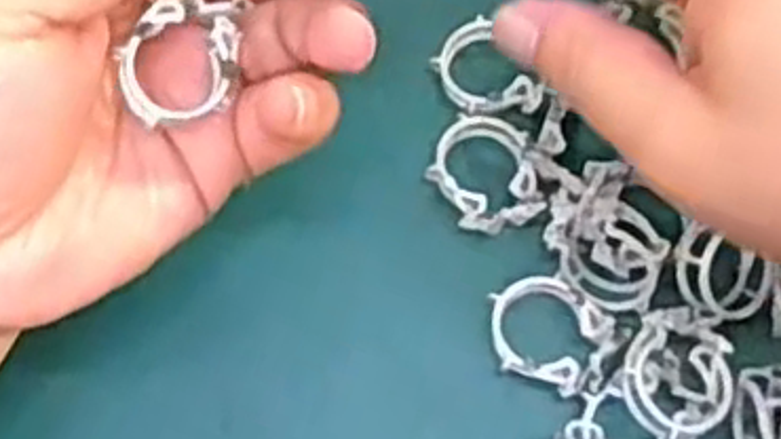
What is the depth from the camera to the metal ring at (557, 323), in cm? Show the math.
Opposite edges: (490, 306), (618, 364)
True size across the line of sight ≈ 3.4 cm
Size in pixels = √((618 − 490)² + (364 − 306)²) = 141 px
Focal length ≈ 1240 px
Distance from the camera = focal length × true size / size in pixels = 1240 × 3.4 / 141 = 29.9 cm
